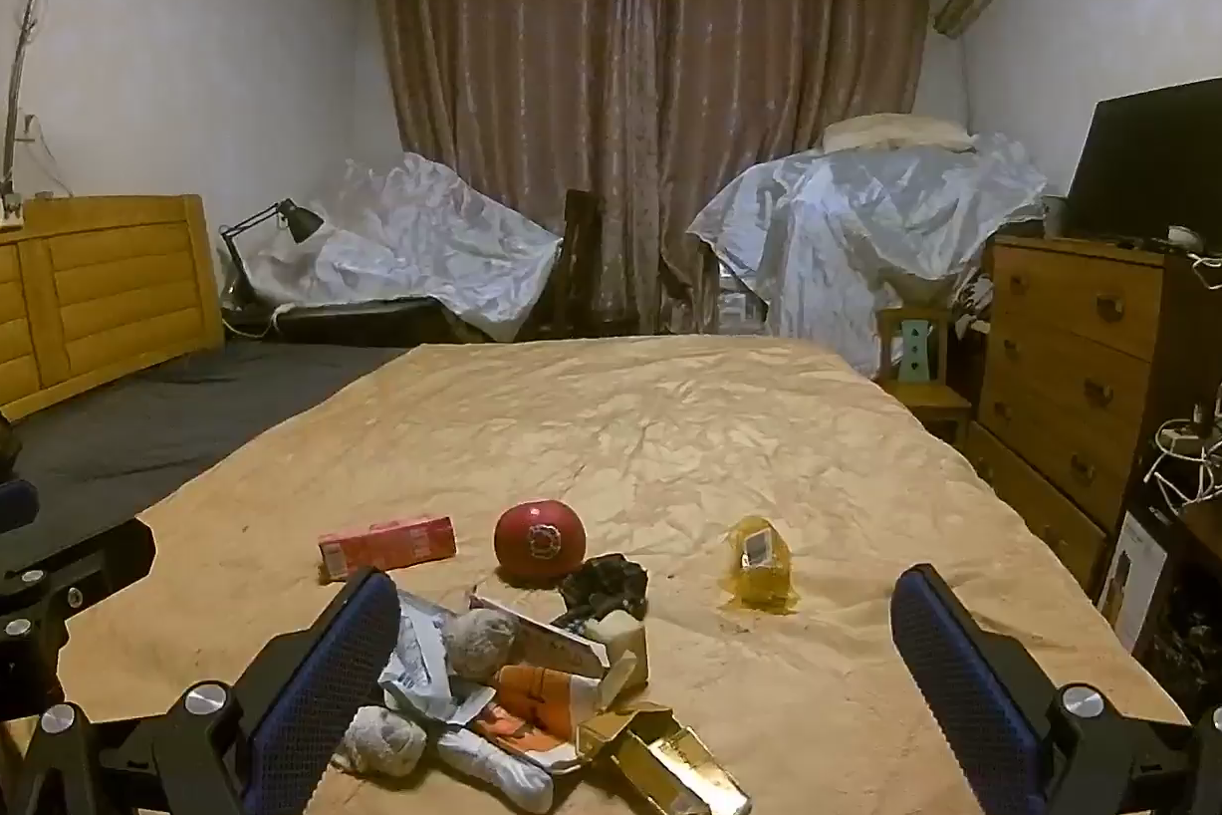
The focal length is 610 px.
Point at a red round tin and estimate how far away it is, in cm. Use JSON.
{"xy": [541, 539], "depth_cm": 48.4}
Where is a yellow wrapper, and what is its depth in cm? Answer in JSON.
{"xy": [760, 564], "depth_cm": 47.2}
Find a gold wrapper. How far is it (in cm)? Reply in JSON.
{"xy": [680, 783], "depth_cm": 26.6}
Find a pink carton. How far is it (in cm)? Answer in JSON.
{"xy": [388, 544], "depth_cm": 50.4}
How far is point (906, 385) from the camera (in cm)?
196.4
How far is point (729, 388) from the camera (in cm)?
109.1
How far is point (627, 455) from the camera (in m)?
0.80
